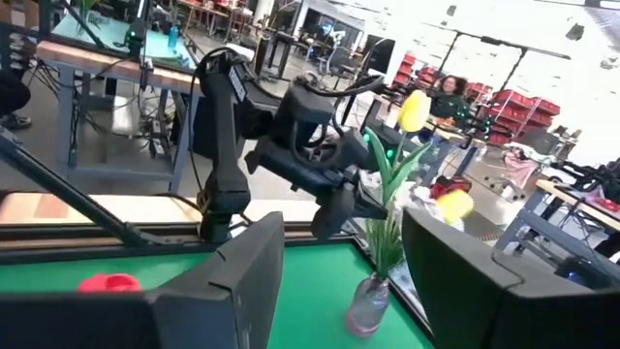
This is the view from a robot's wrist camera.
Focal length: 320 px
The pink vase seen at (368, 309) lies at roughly 0.54 m from the camera.
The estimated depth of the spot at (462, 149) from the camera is 3.73 m.
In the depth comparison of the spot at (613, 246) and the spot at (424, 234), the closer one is the spot at (424, 234).
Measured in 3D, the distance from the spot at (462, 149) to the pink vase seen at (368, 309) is 3.66 m.
